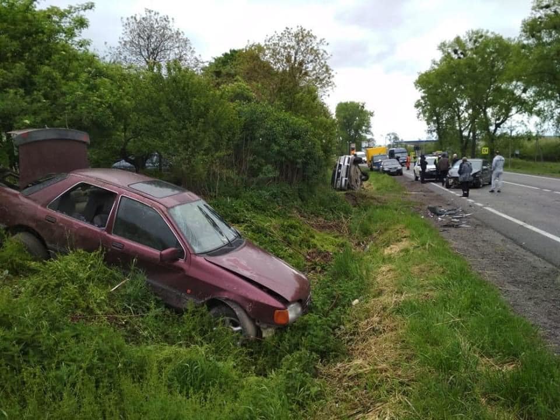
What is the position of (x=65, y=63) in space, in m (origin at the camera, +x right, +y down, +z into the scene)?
(-4.71, -3.22, 9.69)

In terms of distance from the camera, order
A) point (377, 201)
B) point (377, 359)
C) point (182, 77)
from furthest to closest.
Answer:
point (377, 201), point (182, 77), point (377, 359)

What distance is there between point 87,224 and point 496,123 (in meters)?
58.3

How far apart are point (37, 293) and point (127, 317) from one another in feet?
2.98

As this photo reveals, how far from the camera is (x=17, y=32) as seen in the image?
29.4ft

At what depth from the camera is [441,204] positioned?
15930 mm

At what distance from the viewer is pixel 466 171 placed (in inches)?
709

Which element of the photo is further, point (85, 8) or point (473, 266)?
point (85, 8)

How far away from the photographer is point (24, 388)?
3.07 metres

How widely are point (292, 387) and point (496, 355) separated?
74.6 inches

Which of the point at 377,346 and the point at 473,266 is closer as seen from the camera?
the point at 377,346

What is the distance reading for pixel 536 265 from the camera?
7.19 metres

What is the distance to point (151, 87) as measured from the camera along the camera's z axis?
9961 millimetres

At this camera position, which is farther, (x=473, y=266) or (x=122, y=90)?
(x=122, y=90)

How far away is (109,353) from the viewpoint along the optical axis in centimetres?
350

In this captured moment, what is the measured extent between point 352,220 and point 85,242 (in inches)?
325

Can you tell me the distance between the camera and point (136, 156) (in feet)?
36.7

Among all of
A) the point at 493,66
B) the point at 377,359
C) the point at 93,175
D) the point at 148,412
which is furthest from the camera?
the point at 493,66

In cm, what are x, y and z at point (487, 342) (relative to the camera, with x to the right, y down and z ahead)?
(197, 125, 417)

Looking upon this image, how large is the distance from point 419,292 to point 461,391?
2.32 meters

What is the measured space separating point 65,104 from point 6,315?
6.63 m

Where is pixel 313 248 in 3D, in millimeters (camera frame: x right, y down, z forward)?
(695, 804, 9141)

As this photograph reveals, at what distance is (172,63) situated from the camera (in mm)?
10117
